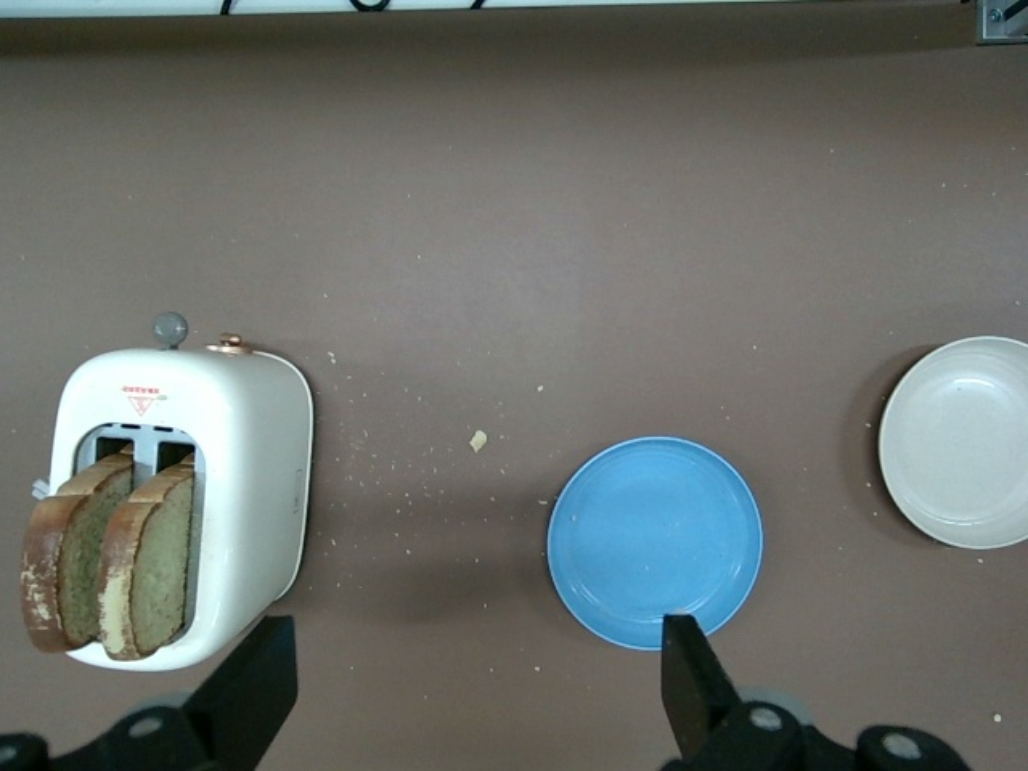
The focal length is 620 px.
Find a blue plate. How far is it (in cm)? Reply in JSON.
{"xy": [654, 526], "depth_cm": 58.5}
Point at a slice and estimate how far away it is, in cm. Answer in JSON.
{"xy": [69, 521], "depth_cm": 35.9}
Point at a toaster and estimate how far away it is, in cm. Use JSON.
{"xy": [230, 405], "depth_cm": 42.3}
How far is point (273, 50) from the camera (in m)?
0.565
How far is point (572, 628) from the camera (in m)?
0.592
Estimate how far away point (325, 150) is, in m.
0.570
